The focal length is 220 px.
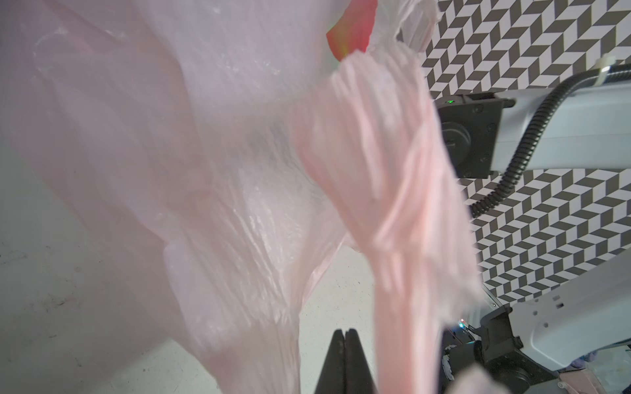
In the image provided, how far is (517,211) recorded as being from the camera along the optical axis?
529 millimetres

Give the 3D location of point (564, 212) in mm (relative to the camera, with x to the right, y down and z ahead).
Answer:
(501, -1, 484)

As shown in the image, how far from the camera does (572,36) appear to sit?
38.8cm

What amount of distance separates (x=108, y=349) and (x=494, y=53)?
715 mm

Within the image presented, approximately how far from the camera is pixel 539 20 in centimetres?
40.2

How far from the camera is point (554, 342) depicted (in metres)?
0.264

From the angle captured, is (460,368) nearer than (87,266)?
No

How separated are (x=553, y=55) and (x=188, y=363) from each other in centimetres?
71.1

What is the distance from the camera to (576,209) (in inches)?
18.52

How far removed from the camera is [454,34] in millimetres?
470

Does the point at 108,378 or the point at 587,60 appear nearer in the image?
the point at 108,378

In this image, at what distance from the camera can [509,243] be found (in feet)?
1.846

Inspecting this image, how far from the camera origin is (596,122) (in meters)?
0.165

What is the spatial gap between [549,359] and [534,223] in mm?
353

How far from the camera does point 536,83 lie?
0.433m

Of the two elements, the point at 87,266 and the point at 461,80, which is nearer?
the point at 87,266

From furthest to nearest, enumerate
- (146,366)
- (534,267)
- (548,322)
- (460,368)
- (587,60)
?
(534,267), (587,60), (460,368), (548,322), (146,366)

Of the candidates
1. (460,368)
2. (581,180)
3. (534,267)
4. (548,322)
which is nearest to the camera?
(548,322)

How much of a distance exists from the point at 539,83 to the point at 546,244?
33.6cm

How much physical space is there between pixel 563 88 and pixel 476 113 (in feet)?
0.199

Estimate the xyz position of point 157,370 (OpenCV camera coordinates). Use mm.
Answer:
(-164, 136, 202)

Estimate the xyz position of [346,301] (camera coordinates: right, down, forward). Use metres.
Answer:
(0.017, 0.134, 0.353)

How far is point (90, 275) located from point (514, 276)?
80.6 cm
